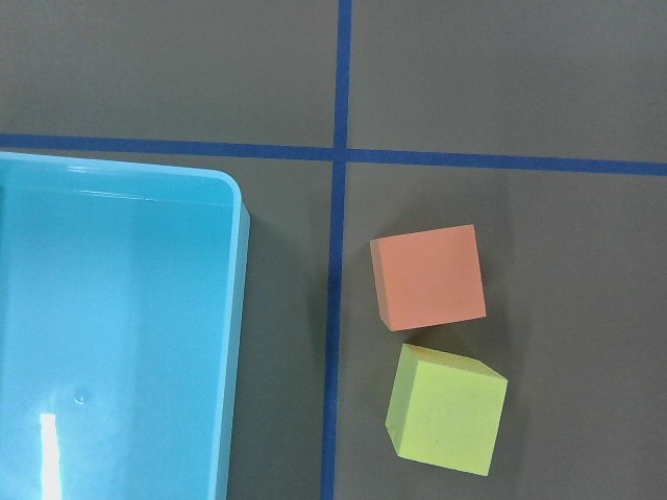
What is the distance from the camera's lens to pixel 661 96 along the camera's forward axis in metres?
0.373

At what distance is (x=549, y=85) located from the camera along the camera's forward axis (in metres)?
0.371

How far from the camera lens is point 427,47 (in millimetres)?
368

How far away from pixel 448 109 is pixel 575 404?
0.817ft

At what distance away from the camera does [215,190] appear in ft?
0.991

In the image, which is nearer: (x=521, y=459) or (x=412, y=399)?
(x=412, y=399)

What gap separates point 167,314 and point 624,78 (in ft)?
1.294

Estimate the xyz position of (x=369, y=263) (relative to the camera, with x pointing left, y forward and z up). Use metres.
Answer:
(-0.027, 0.370, -0.008)

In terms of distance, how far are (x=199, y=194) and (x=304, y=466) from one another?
0.721ft

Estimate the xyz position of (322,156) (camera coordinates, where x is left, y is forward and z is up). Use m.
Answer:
(0.008, 0.368, 0.073)

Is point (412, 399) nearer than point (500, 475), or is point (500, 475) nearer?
point (412, 399)

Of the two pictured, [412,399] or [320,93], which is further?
[320,93]

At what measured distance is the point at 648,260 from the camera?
37.5 centimetres

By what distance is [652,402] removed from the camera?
0.378 m

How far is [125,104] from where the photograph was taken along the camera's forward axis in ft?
1.193

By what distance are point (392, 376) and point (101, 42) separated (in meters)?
0.336

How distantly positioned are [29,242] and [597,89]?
447 millimetres

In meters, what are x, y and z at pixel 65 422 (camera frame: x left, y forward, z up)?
(0.203, 0.364, -0.129)

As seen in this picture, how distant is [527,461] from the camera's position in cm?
37.6

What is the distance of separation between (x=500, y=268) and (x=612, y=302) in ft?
0.301

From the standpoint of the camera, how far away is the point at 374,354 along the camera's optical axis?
0.372 metres
